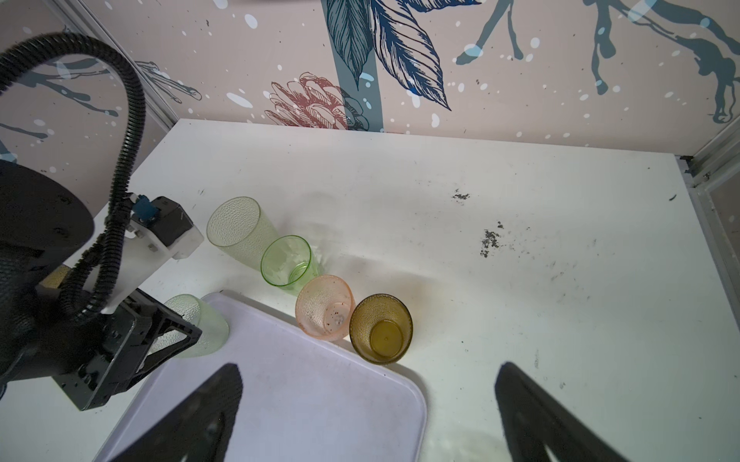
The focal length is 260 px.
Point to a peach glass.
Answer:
[324,306]

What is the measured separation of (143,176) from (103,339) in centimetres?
58.8

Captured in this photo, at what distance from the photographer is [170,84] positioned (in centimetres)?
66.6

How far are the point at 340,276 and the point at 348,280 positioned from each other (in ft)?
0.050

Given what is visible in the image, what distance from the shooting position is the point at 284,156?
0.586 meters

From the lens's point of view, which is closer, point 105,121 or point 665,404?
point 665,404

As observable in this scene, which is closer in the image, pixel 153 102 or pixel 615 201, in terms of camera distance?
pixel 615 201

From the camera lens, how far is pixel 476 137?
0.541 meters

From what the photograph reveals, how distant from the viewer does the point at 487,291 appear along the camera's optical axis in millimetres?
375

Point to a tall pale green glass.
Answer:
(236, 228)

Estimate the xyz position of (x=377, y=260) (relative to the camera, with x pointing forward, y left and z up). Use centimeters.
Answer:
(42.5, -1.4, -5.2)

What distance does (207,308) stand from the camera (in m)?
0.360

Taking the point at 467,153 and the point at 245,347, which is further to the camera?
the point at 467,153

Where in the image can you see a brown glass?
[380,327]

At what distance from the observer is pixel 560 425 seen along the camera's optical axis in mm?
66

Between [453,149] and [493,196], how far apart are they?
126 mm

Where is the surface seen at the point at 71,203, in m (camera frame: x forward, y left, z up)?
(0.157, 0.180, 0.014)

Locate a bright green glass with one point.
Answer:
(286, 260)

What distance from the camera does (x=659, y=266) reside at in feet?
1.168

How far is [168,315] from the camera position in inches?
9.29

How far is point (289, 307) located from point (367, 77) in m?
0.426
